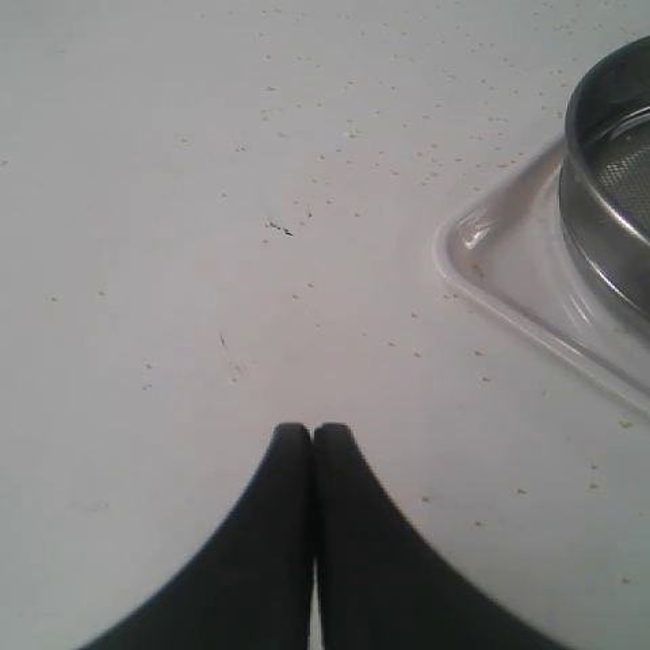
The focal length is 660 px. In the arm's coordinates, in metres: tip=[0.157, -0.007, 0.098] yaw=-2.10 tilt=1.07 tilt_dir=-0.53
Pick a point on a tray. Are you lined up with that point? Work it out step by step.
Tray: at (507, 271)
Where the gripper would land if lowered straight down: (300, 633)
Gap right in the picture ≈ 0.091 m
Gap up in the picture ≈ 0.146 m
Picture right, in the arm's axes = (cos(yaw), sin(yaw)) = (cos(-2.10), sin(-2.10)) = (-0.505, -0.863)
Picture up, in the arm's axes = (-sin(yaw), cos(yaw)) = (0.863, -0.505)
Move = gap right · picture right + gap up · picture up = 0.091 · (-0.505, -0.863) + 0.146 · (0.863, -0.505) = (0.080, -0.152) m
New position = tip + move = (0.157, -0.007) + (0.080, -0.152) = (0.237, -0.159) m
Distance to move = √(0.080² + (-0.152)²) = 0.172 m
Lined up (within 0.02 m)? 0.172 ≥ 0.02, so no
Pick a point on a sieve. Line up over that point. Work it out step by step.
Sieve: at (642, 203)
Where the gripper would land if lowered straight down: (300, 633)
Gap right in the picture ≈ 0.157 m
Gap up in the picture ≈ 0.181 m
Picture right, in the arm's axes = (cos(yaw), sin(yaw)) = (cos(-2.10), sin(-2.10)) = (-0.505, -0.863)
Picture up, in the arm's axes = (-sin(yaw), cos(yaw)) = (0.863, -0.505)
Move = gap right · picture right + gap up · picture up = 0.157 · (-0.505, -0.863) + 0.181 · (0.863, -0.505) = (0.077, -0.227) m
New position = tip + move = (0.157, -0.007) + (0.077, -0.227) = (0.234, -0.234) m
Distance to move = √(0.077² + (-0.227)²) = 0.240 m
Lined up to begin with (within 0.02 m)? 0.240 ≥ 0.02, so no
